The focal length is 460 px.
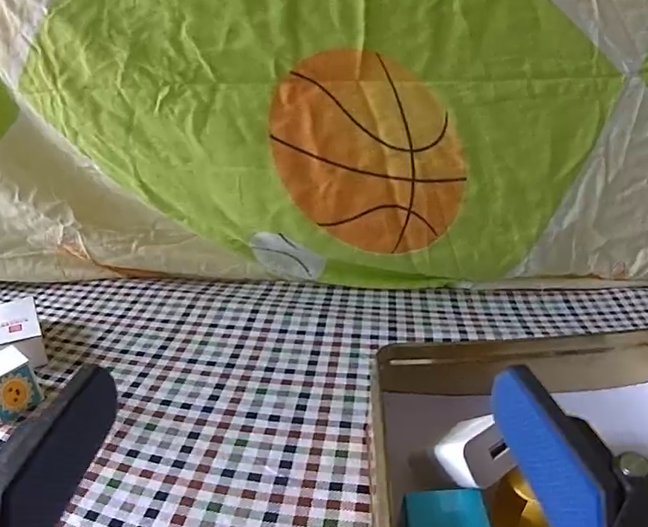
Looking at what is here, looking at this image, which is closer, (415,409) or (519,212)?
(415,409)

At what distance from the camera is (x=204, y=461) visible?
220 millimetres

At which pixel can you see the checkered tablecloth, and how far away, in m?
(205, 438), 0.238 m

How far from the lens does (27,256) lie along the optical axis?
1.271 ft

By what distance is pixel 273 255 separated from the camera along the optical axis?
0.392 metres

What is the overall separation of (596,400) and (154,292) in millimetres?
369

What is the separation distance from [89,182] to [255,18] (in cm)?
20.7

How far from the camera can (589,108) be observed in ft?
1.054

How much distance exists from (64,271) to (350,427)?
0.323m

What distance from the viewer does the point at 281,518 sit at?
188 millimetres

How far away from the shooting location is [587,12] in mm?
291

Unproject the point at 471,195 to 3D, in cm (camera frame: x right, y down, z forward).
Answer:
(11.9, -5.3, 34.9)

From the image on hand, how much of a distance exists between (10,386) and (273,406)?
0.166 metres

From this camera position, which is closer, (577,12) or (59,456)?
(59,456)

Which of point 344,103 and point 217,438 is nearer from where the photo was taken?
point 217,438

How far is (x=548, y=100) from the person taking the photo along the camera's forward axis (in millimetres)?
320

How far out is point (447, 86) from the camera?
318 mm

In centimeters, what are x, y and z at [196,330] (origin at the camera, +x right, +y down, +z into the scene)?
(-9.9, 5.3, 34.5)

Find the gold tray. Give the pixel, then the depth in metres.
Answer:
(562,352), 0.242 metres
